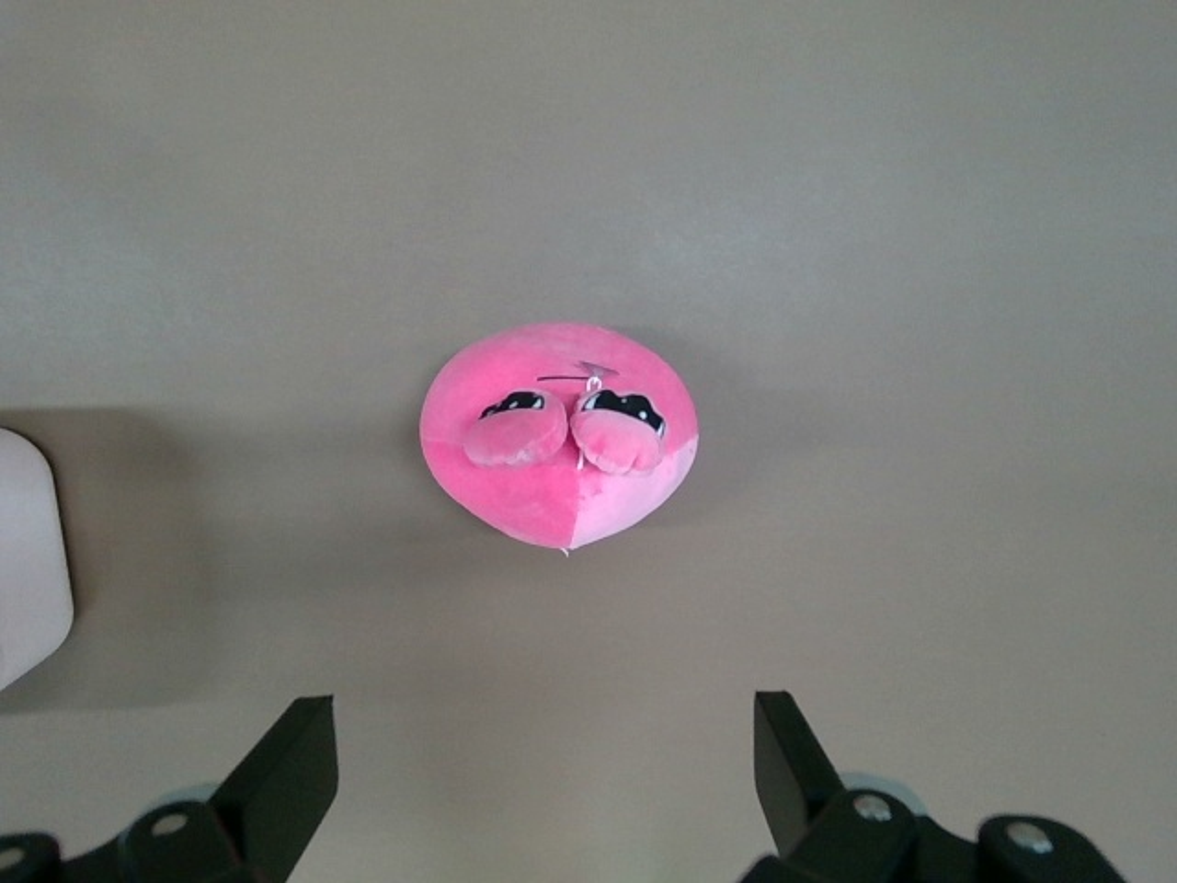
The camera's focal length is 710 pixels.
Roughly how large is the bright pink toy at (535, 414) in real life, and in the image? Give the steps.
Actual size ~ 16.9 cm
Edges: (452, 359), (662, 499)
Size in pixels = sqrt((662 - 452)**2 + (499 - 359)**2) = 252 px
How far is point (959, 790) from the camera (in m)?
0.62
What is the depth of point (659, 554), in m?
0.59
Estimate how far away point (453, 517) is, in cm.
58.3
